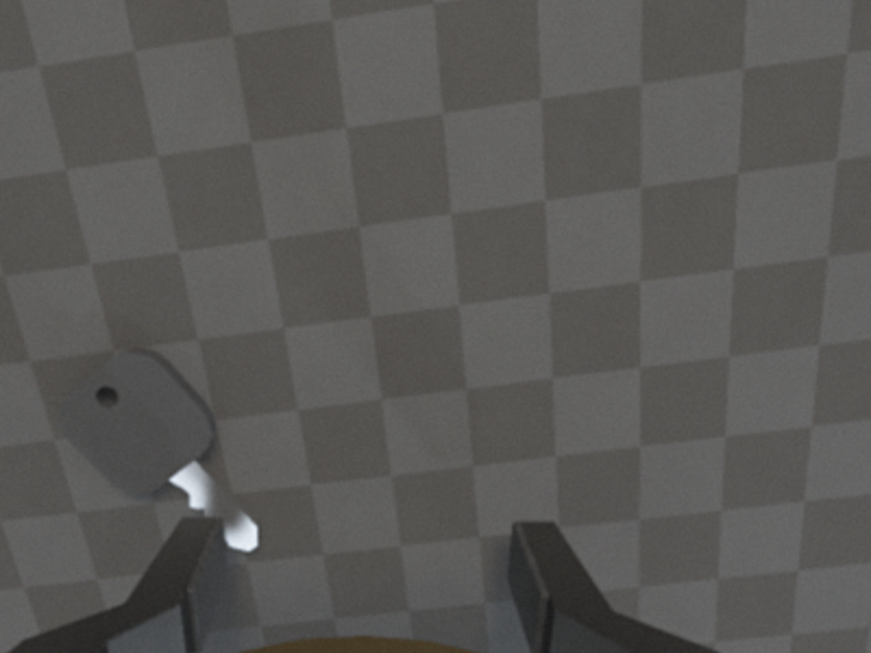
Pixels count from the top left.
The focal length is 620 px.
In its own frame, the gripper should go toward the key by 0.038 metres left and 0.018 metres up.
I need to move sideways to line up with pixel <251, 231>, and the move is 0.020 metres left.
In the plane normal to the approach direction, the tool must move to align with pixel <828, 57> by 0.069 metres right and 0.079 metres up.
